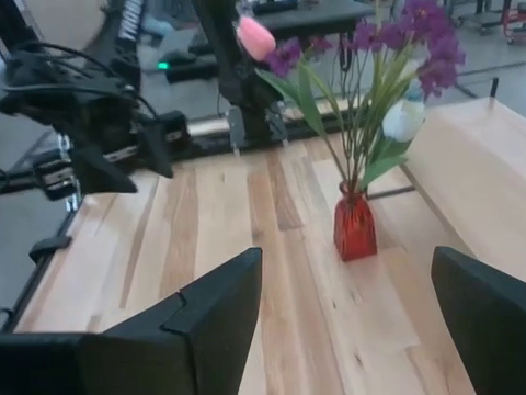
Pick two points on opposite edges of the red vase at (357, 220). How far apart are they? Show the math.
Actual size ≈ 5.3 cm
Edges: (335, 224), (373, 218)
Apparent size = √((373 − 335)² + (224 − 218)²) = 38 px
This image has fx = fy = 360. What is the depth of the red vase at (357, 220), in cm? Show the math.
Depth = focal length × actual size / apparent size = 360 × 5.3 / 38 = 50.2 cm
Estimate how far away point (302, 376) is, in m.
0.380
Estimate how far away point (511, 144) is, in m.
0.433
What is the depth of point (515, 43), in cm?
371.5
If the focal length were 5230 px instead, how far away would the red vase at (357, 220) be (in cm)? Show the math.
Depth = focal length × actual size / apparent size = 5230 × 5.3 / 38 = 729.4 cm
